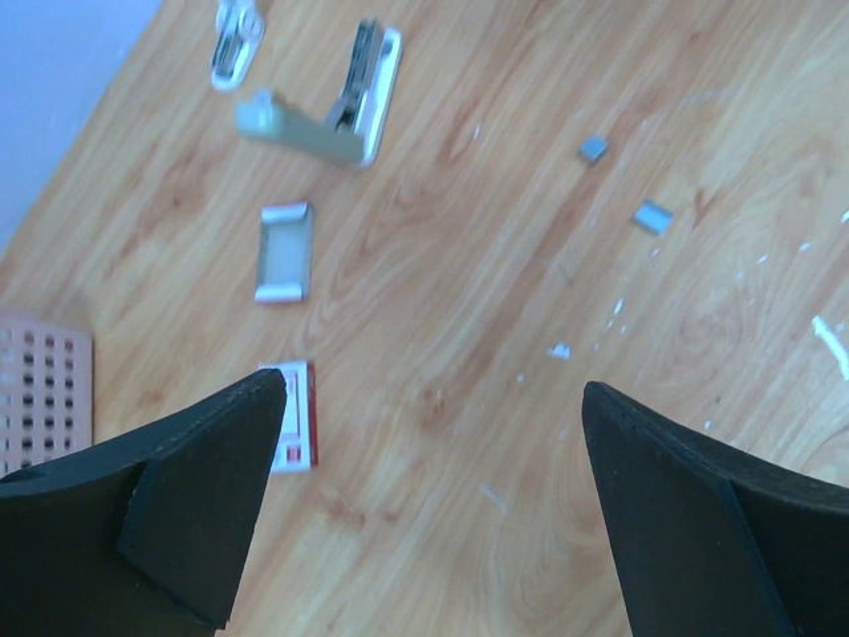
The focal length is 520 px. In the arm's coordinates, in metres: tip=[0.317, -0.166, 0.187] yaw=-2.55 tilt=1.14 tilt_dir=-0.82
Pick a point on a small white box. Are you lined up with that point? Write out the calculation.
Small white box: pixel (296, 454)
Where the gripper would land, going straight down: (529, 421)
Error right in the image: about -0.147 m
Error up in the image: about -0.021 m
Image right, in the arm's axes = (cos(yaw), sin(yaw)) = (cos(-2.55), sin(-2.55)) = (-0.830, -0.558)
Image up, in the arm's axes = (-sin(yaw), cos(yaw)) = (0.558, -0.830)
Move = error right * image right + error up * image up = -0.147 * (-0.830, -0.558) + (-0.021) * (0.558, -0.830) = (0.110, 0.099) m
Target = tip + move = (0.317, -0.166) + (0.110, 0.099) = (0.427, -0.067) m
Distance to move = sqrt(0.110^2 + 0.099^2) = 0.148 m
Lined up (within 0.02 m)? 0.148 >= 0.02, so no
